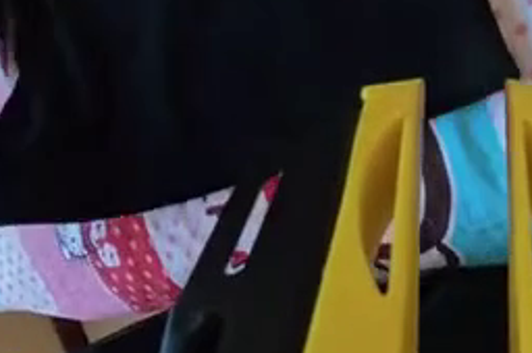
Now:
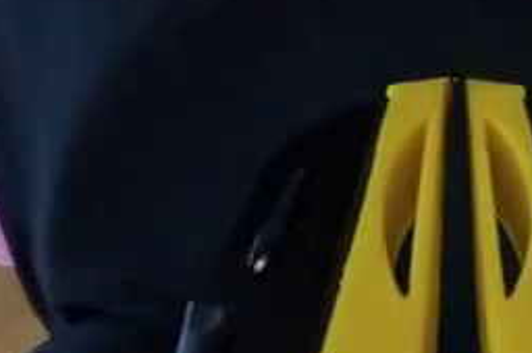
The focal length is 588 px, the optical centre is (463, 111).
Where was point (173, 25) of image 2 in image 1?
[210, 50]
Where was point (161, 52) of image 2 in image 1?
[203, 68]
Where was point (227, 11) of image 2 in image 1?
[241, 33]
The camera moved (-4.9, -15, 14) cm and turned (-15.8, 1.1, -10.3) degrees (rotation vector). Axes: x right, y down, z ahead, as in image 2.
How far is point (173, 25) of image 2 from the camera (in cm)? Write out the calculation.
Match in image 1: (210, 50)
Lens distortion: too large to triangulate
Estimated depth ~ 23.5 cm
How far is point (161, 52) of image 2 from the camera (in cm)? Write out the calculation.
Match in image 1: (203, 68)
Lens distortion: too large to triangulate
Estimated depth ~ 24.1 cm
